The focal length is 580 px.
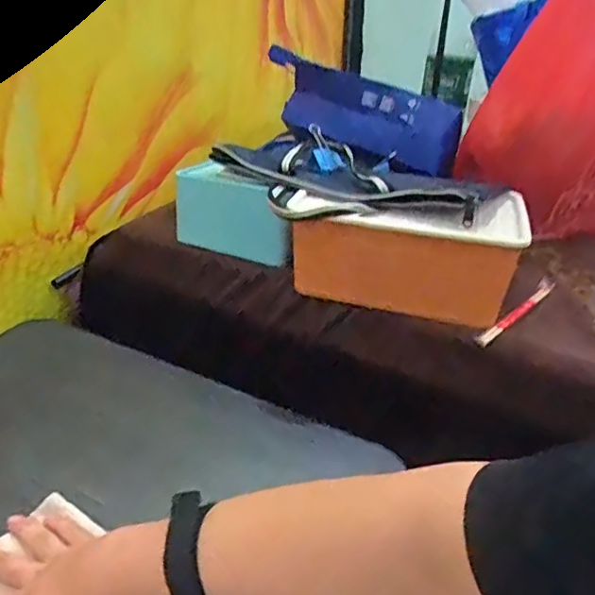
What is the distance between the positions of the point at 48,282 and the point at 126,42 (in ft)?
1.25

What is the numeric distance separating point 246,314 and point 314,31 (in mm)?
846

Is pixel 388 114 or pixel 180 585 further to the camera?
pixel 388 114

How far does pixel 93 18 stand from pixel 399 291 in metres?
0.61

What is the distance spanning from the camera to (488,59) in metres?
1.19

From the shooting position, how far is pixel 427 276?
0.64m

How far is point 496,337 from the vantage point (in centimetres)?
62.0

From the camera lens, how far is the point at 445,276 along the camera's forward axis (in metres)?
0.64

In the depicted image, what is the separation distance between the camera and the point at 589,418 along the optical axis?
1.915 ft

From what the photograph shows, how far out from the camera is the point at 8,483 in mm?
589

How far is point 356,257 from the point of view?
654 millimetres

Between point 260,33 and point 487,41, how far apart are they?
0.45 m

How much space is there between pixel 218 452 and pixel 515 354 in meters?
0.33

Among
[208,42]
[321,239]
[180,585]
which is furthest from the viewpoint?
[208,42]

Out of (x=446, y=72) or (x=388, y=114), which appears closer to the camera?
(x=388, y=114)

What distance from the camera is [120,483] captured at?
586 mm

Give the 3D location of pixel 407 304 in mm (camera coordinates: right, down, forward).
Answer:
(128, 8, 678)

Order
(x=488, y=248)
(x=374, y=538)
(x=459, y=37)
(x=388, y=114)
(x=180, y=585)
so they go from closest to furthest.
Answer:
(x=374, y=538)
(x=180, y=585)
(x=488, y=248)
(x=388, y=114)
(x=459, y=37)

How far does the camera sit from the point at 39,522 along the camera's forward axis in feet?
1.74

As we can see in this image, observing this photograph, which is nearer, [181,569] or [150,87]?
[181,569]

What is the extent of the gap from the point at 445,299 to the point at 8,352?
1.836ft

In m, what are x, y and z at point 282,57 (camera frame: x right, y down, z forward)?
(-0.024, -0.401, 0.972)

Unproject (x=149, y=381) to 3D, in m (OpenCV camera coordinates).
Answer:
(-0.176, 0.099, 0.693)
